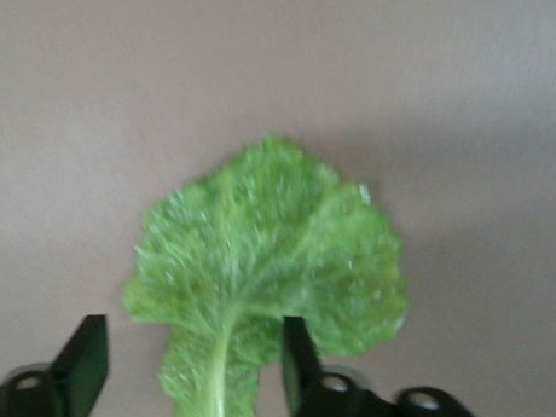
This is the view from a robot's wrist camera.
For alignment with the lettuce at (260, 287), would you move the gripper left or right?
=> The lettuce at (260, 287)? right.
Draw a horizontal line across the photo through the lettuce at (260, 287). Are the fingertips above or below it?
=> The fingertips appear below the lettuce at (260, 287) in the photo.
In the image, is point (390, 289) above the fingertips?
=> Yes.
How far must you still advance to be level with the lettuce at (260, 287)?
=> Close to 5.7 cm.
